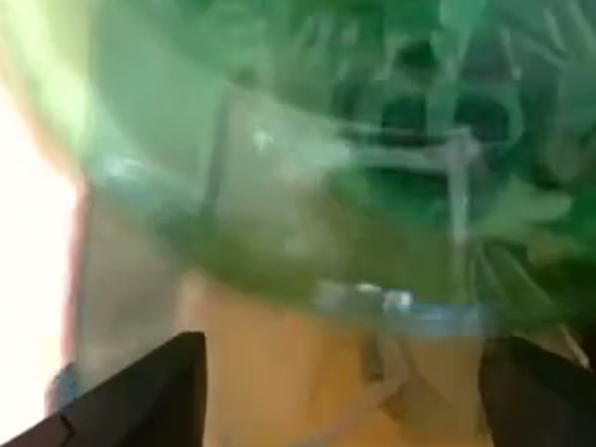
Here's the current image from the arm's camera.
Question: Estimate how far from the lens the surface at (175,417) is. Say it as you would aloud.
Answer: nine centimetres

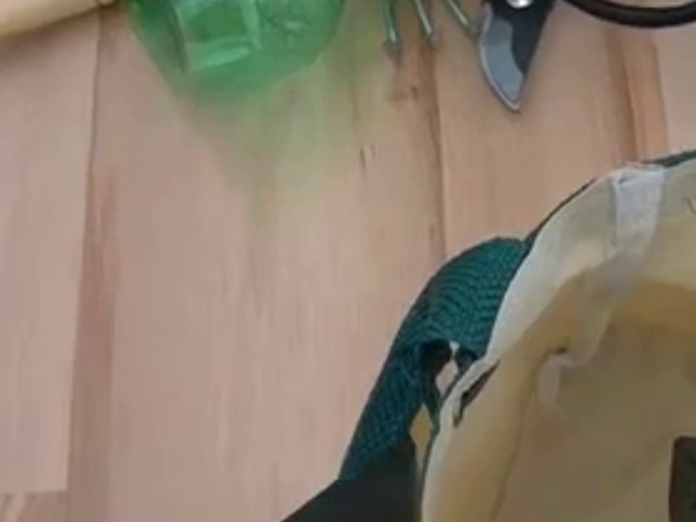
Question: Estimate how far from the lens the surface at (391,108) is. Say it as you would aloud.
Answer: thirty-four centimetres

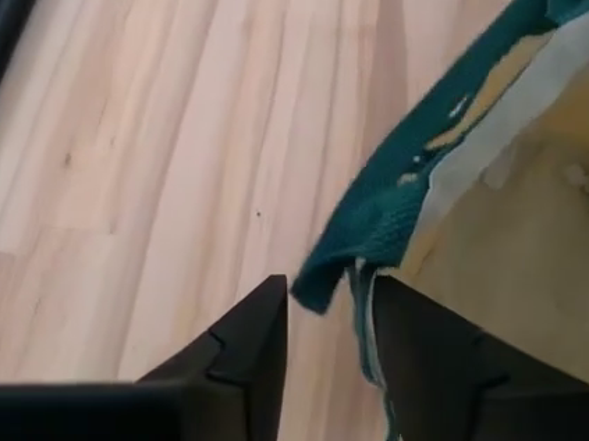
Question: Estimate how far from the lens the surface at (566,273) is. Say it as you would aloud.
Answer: twenty-four centimetres

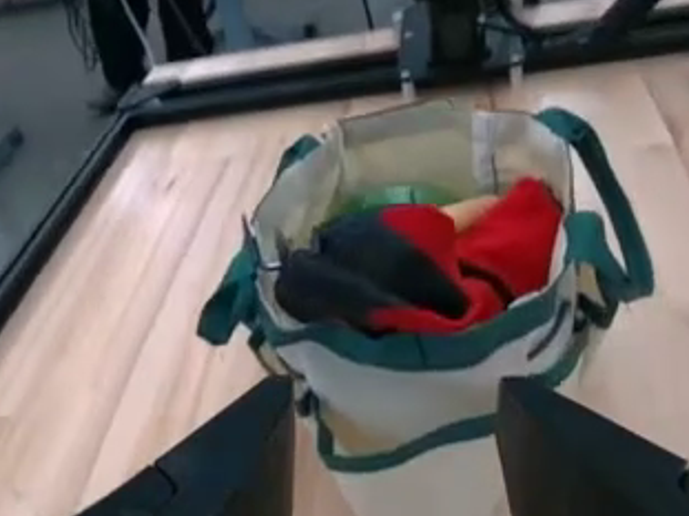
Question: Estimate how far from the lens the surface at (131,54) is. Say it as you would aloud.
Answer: two hundred forty-four centimetres

